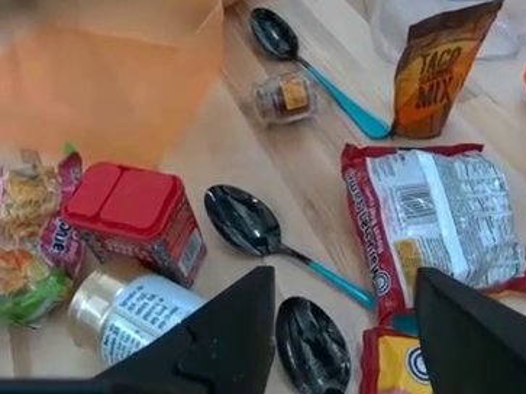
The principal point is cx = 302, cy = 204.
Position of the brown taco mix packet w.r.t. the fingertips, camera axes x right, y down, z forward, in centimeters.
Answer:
[9.1, -12.1, 24.6]
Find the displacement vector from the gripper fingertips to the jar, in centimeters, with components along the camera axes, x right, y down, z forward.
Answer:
[-10.3, 4.0, 15.4]
